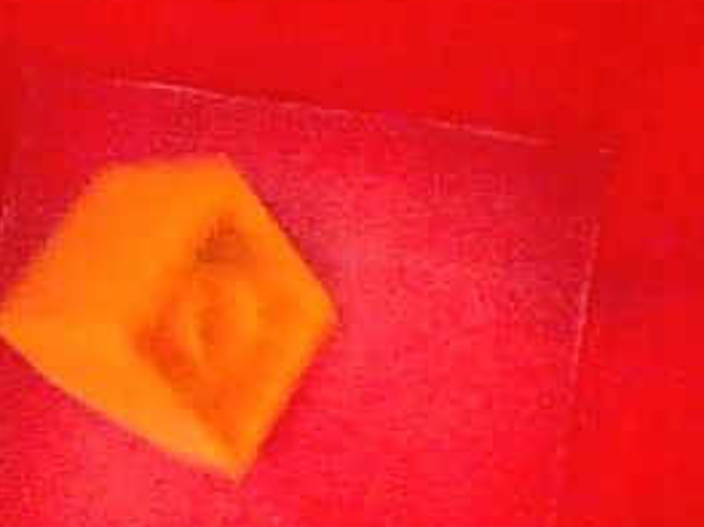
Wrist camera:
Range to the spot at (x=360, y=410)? About 169 millimetres.
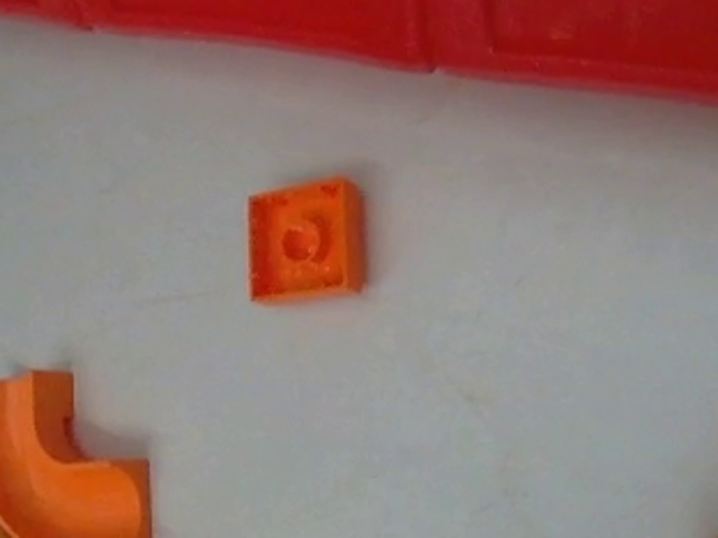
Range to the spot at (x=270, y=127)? About 283 millimetres.
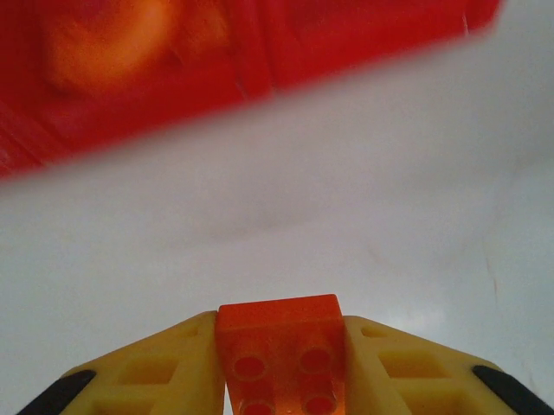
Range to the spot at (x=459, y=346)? About 220 millimetres.
